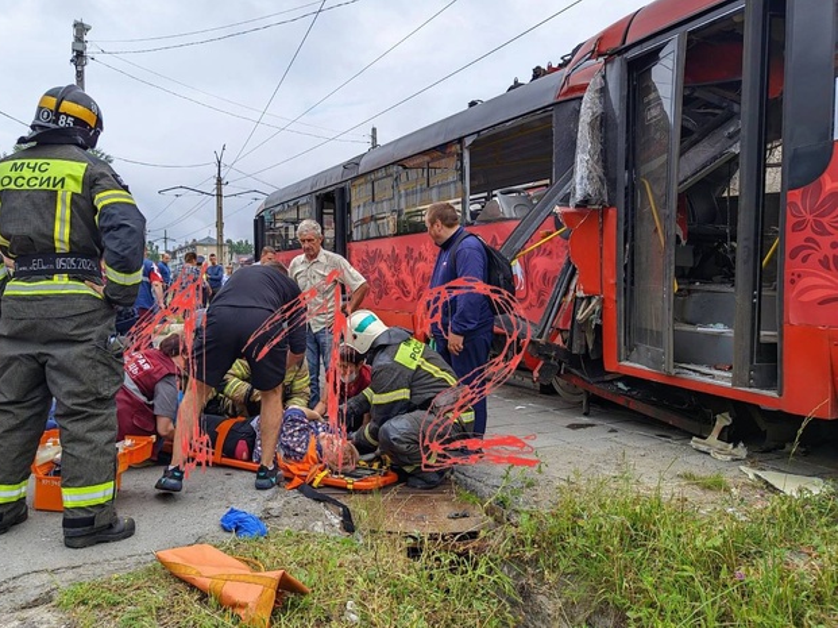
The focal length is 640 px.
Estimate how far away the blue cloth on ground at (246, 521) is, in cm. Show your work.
Opposite edges: (221, 516), (267, 534)
Actual size ≈ 23.6 cm
Apparent size = sqrt((267 - 221)^2 + (534 - 516)^2) = 49 px
Depth = focal length * actual size / apparent size = 640 * 23.6 / 49 = 308.2 cm
